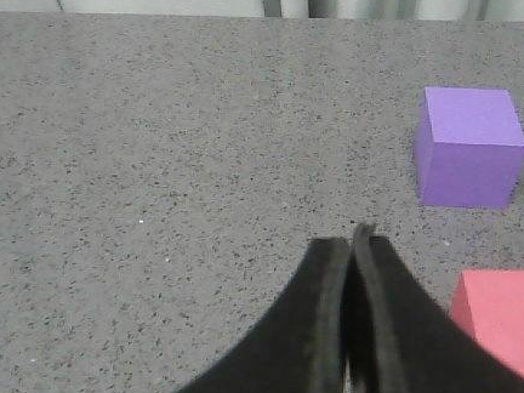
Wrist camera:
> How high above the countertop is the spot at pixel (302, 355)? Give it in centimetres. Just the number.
23.8
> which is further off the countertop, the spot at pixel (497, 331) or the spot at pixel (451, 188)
spot at pixel (497, 331)
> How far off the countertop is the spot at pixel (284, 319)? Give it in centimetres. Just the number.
23.2
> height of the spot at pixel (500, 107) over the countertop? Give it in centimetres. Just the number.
5.9
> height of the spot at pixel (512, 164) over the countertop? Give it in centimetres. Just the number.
4.3
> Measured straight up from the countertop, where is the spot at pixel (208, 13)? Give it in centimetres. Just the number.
0.0
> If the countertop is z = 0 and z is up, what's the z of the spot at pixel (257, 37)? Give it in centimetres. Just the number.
0.0
